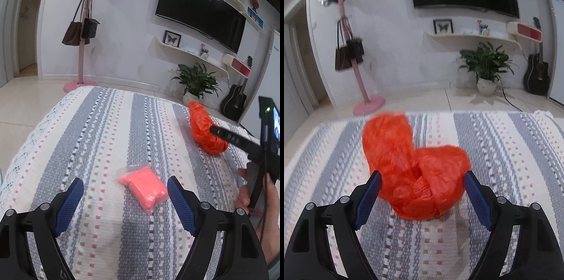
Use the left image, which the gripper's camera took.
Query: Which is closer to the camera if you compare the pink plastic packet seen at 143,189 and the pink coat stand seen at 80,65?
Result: Should be the pink plastic packet.
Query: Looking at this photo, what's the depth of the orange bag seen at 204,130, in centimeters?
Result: Somewhere near 24.9 centimeters.
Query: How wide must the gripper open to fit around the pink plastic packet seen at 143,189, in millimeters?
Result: I'd estimate 40 millimeters.
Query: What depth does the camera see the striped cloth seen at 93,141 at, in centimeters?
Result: Approximately 22.9 centimeters.
